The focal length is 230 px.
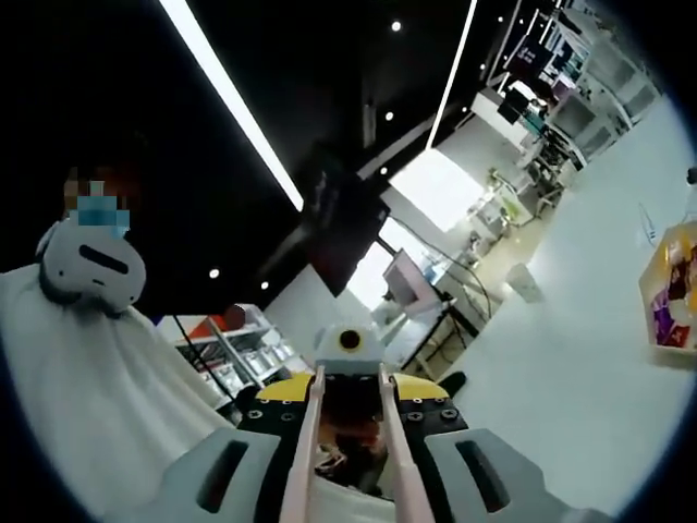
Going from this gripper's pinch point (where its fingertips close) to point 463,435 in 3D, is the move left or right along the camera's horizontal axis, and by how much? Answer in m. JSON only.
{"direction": "right", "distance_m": 0.022}

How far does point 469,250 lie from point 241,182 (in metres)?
4.38

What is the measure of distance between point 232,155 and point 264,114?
56.4cm

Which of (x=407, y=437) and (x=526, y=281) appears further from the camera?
(x=526, y=281)

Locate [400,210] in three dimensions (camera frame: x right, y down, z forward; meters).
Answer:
(1.052, -1.319, 4.959)

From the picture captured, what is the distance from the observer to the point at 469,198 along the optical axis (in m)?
4.64

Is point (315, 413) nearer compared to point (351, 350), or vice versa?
point (315, 413)

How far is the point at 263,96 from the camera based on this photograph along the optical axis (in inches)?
68.22

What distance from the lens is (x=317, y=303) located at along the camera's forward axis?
455.1 centimetres

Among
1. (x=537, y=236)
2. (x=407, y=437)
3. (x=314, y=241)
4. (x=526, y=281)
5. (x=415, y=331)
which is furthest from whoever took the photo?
(x=537, y=236)

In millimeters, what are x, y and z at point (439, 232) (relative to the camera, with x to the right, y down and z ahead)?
(1882, -814, 4742)

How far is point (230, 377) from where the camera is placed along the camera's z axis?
5.200 ft

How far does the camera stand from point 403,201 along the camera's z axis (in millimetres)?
4970

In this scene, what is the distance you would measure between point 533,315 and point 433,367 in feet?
7.17

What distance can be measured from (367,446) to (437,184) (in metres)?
5.48

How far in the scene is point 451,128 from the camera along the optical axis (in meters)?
4.86

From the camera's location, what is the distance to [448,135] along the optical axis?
16.159ft

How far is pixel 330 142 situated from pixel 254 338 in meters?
3.05

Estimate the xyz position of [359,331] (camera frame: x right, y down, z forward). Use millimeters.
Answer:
(8, 72, 261)

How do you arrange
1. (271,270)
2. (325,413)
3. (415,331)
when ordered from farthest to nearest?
(271,270)
(415,331)
(325,413)

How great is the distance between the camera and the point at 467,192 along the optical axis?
4670 mm

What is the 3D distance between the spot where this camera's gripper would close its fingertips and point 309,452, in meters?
0.08

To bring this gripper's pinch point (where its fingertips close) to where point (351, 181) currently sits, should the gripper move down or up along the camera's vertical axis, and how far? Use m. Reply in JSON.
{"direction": "up", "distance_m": 0.307}

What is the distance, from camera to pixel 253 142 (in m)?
1.57

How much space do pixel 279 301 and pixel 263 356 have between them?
2578 millimetres

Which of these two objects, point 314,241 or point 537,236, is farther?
point 537,236

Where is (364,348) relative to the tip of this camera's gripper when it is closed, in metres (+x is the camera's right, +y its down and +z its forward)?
(0.001, 0.033, 0.122)
